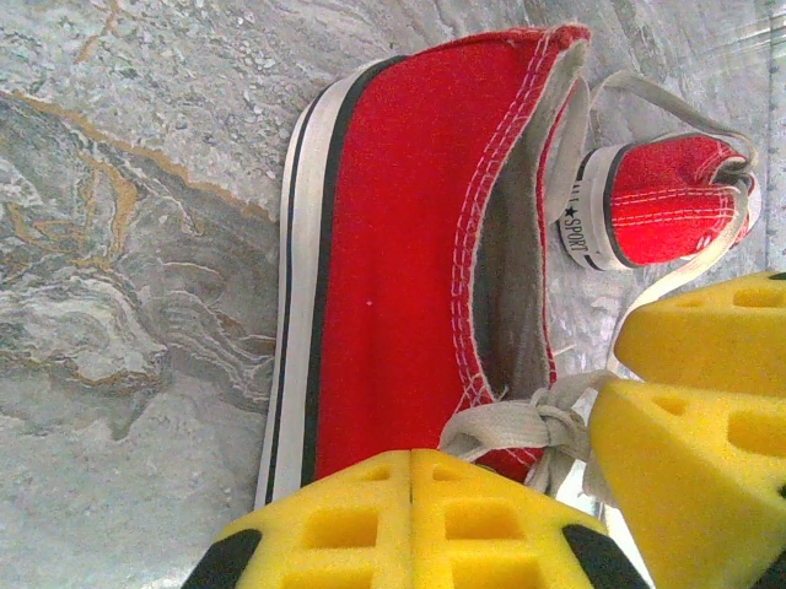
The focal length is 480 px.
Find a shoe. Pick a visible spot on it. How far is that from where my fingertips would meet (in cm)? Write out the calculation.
Where the fingertips would meet: pixel (405, 476), depth ≈ 9.3 cm
Shoe: pixel (415, 158), depth ≈ 11.4 cm
Ahead = object depth - fingertip depth = 11.4 - 9.3 = 2.1 cm
Right of the fingertips ≈ 0.3 cm
Down from the fingertips ≈ -6.7 cm
Distance = sqrt(ahead^2 + right^2 + down^2) = sqrt(2.1^2 + 0.3^2 + (-6.7)^2) = 7.0 cm
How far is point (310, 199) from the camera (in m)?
0.127
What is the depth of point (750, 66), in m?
0.547
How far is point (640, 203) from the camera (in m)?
0.218
